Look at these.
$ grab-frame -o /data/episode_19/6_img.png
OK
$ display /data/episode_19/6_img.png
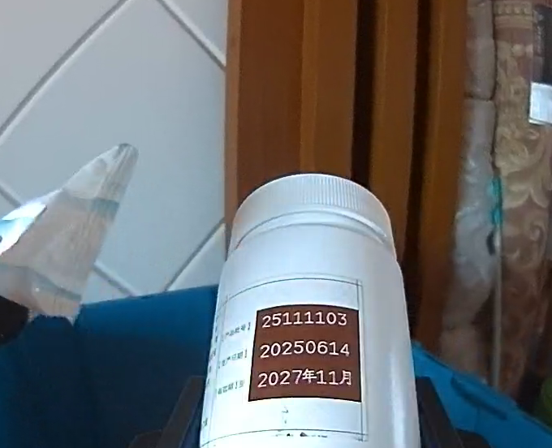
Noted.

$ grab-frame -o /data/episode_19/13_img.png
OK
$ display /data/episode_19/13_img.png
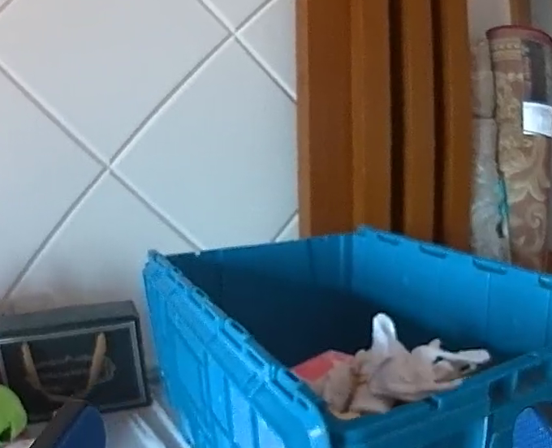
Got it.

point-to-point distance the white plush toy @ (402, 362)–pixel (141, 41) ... 0.872m
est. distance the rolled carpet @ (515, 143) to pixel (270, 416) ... 1.283m
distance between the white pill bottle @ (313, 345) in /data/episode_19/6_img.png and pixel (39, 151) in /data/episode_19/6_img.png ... 0.796m
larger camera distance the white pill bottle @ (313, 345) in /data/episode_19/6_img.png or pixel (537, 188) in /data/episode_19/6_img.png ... pixel (537, 188) in /data/episode_19/6_img.png
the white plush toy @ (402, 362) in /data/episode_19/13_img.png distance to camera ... 0.500m
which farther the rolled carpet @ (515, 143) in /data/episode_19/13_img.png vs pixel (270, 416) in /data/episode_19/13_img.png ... the rolled carpet @ (515, 143) in /data/episode_19/13_img.png
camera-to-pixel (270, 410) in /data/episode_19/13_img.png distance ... 0.320m
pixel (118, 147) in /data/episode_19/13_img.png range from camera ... 1.038m
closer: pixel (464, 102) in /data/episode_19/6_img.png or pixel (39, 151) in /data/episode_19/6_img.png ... pixel (39, 151) in /data/episode_19/6_img.png
